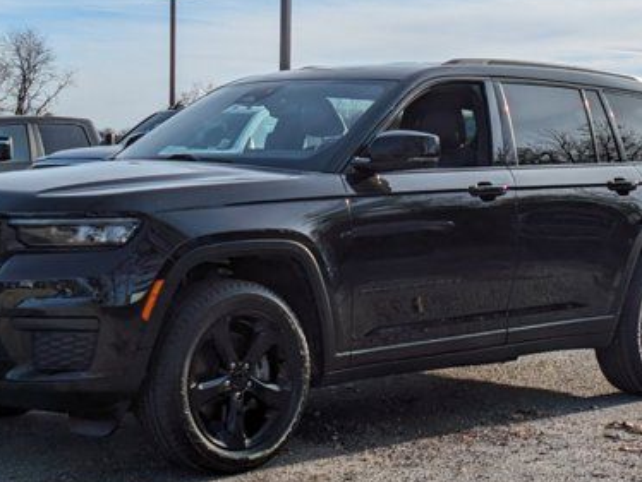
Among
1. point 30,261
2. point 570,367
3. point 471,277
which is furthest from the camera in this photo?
point 570,367

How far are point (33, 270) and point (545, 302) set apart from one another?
2.88m

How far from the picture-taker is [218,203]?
17.5 feet

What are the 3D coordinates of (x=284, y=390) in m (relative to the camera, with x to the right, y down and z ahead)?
(-0.16, 0.64, 5.52)

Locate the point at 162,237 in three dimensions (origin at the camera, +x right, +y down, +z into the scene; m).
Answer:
(-0.64, -0.01, 5.11)

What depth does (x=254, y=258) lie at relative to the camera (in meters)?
5.56

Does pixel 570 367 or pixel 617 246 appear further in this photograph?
pixel 570 367

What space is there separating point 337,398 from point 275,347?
190cm

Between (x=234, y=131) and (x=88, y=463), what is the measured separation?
1818 millimetres

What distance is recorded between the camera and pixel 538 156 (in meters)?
6.80

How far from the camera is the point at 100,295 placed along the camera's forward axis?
4971mm

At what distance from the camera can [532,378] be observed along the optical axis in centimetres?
810

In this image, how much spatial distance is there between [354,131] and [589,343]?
6.68ft

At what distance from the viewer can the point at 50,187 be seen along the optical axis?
5205mm

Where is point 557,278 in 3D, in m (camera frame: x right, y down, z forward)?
(1.24, 0.20, 6.74)

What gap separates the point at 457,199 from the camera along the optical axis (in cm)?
621

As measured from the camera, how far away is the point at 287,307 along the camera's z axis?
552 cm

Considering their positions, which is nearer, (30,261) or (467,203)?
(30,261)

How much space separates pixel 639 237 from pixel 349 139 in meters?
2.15

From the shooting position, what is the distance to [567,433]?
6534mm

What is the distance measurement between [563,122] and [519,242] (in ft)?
3.07

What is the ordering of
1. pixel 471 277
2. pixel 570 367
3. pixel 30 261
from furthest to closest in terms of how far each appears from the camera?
1. pixel 570 367
2. pixel 471 277
3. pixel 30 261
